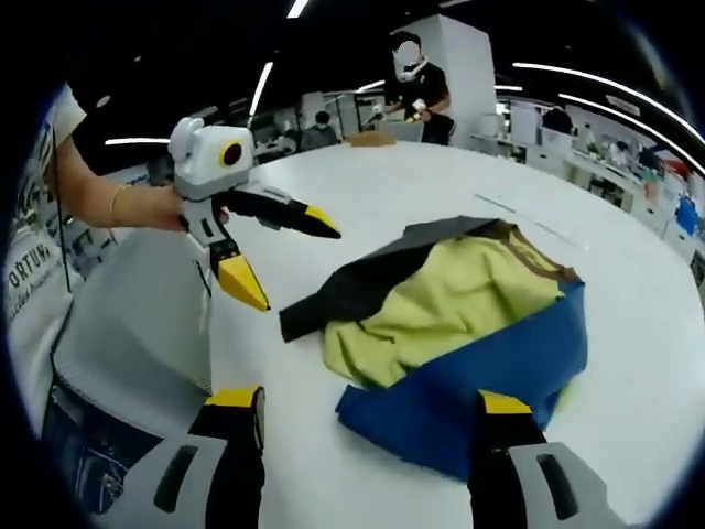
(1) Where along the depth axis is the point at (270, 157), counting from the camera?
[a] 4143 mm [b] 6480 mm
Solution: [a]
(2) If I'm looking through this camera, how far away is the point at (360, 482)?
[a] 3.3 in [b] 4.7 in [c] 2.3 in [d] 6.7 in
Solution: [b]
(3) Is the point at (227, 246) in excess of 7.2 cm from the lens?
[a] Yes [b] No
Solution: [a]
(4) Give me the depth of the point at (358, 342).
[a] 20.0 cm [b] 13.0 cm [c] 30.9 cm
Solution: [a]
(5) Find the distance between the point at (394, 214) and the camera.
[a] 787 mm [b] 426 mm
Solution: [b]
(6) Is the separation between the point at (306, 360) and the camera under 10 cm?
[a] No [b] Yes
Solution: [a]
